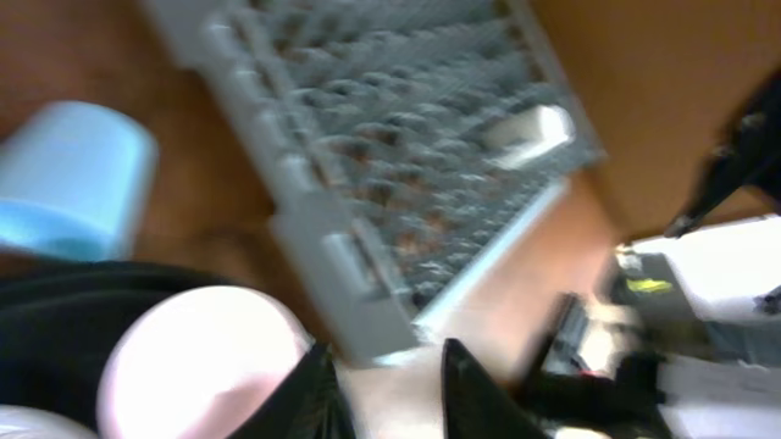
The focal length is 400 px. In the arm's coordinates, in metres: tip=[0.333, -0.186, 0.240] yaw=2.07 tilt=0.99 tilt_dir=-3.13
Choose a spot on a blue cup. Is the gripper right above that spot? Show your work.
Blue cup: at (79, 156)
Going straight down, the gripper lands at: (185, 368)
Gap right in the picture ≈ -0.090 m
Gap up in the picture ≈ 0.119 m
Picture right, in the arm's axes = (cos(yaw), sin(yaw)) = (cos(2.07), sin(2.07)) = (-0.479, 0.878)
Picture up, in the arm's axes = (-sin(yaw), cos(yaw)) = (-0.878, -0.479)
Move = gap right · picture right + gap up · picture up = -0.090 · (-0.479, 0.878) + 0.119 · (-0.878, -0.479) = (-0.061, -0.136) m
New position = tip + move = (0.333, -0.186) + (-0.061, -0.136) = (0.272, -0.322) m
Length of the move = √((-0.061)² + (-0.136)²) = 0.149 m
Lined up (within 0.02 m)? 0.149 ≥ 0.02, so no
